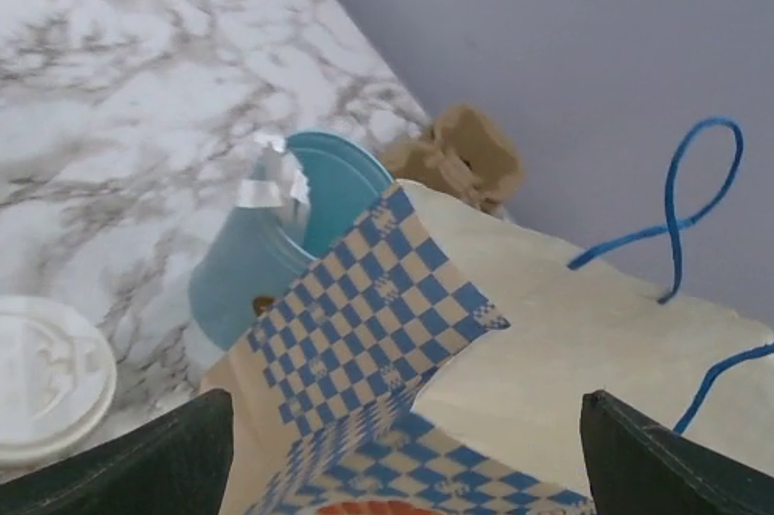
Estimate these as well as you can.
If rows were numbered upward starting from the bottom edge, which of the taller light-blue cup or the white lid would be in a higher-numbered row? The taller light-blue cup.
To start with the leftmost of the two items in the image, which should the arm pick up, the white lid or the taller light-blue cup? The white lid.
If you removed whichever of the white lid or the taller light-blue cup is further right in the image, which would remain? The white lid.
